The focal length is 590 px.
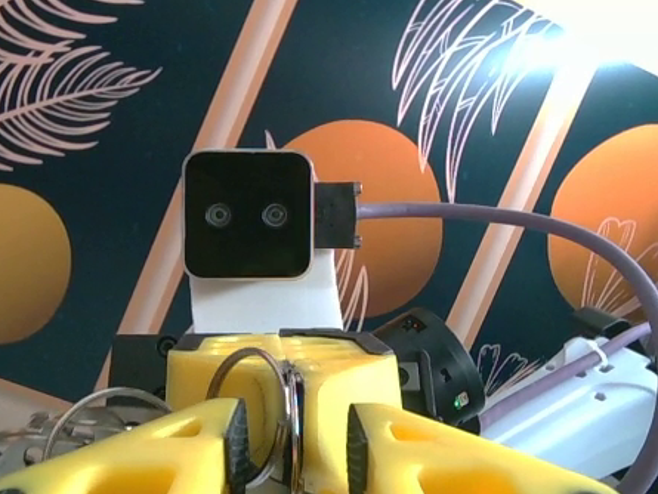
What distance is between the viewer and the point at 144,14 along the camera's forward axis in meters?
0.588

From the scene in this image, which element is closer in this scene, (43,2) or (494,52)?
(43,2)

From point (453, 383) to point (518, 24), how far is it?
1.766ft

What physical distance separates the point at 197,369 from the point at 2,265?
1.930 feet

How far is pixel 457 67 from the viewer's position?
2.168 feet

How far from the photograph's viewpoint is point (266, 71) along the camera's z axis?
622mm

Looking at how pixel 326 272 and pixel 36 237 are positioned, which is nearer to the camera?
pixel 326 272

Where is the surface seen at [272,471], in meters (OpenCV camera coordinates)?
(-0.010, 0.038, 0.100)

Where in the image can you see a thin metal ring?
[297, 444]

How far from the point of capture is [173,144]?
618mm

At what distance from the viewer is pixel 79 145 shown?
0.600 metres

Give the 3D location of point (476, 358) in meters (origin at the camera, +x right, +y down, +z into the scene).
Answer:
(0.179, 0.135, 0.733)

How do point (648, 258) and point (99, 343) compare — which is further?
point (648, 258)

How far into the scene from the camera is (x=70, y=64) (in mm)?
584

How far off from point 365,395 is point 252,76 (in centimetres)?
55.5

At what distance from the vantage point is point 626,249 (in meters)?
0.744

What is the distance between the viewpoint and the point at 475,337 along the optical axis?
72.7 cm

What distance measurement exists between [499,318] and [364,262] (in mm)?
185
